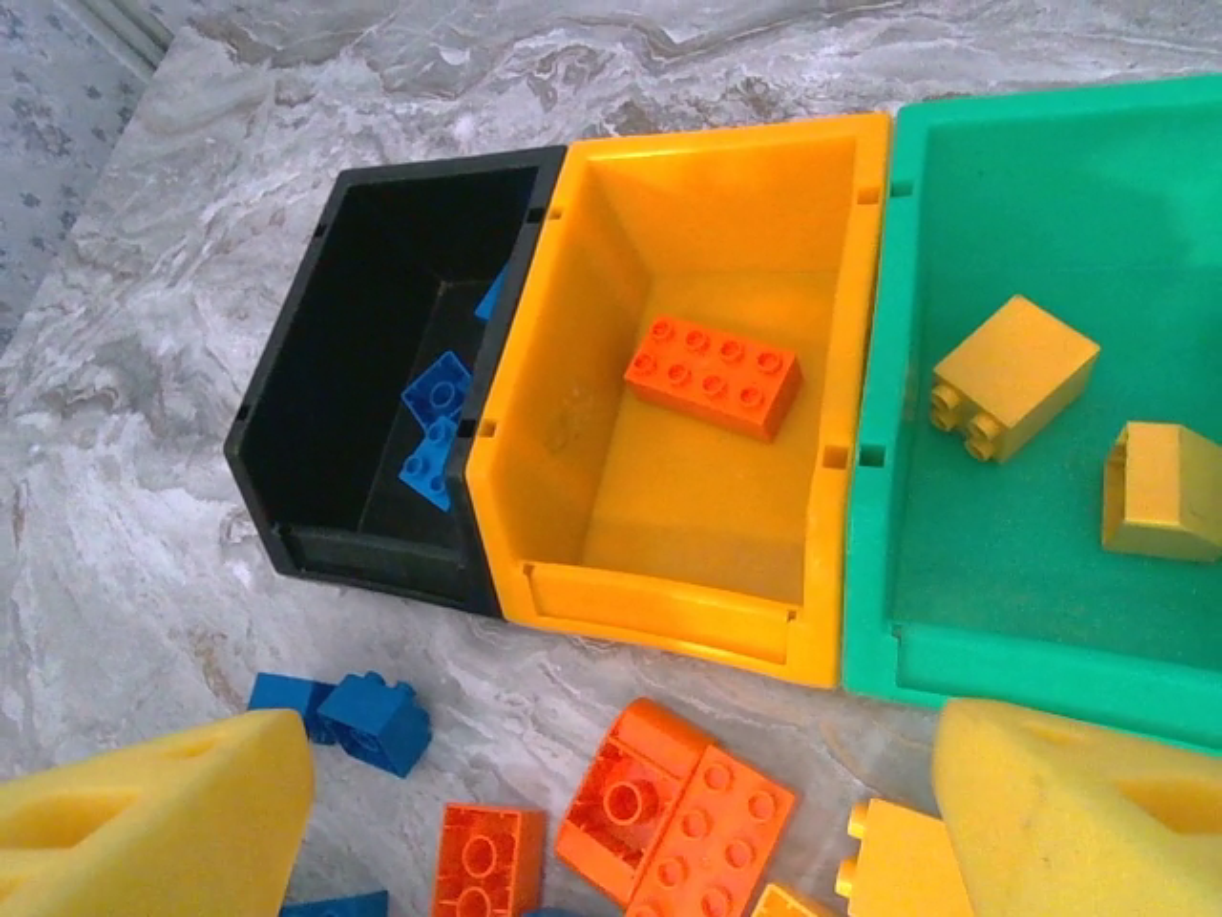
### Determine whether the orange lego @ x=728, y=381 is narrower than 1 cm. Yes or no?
No

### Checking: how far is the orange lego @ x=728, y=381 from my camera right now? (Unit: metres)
Its depth is about 0.290 m.

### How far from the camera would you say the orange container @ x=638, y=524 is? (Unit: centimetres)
It's 30.1 cm away.

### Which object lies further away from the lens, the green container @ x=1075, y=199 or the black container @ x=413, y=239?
The black container, I'd say.

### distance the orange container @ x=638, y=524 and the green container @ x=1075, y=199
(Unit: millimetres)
About 189 mm.

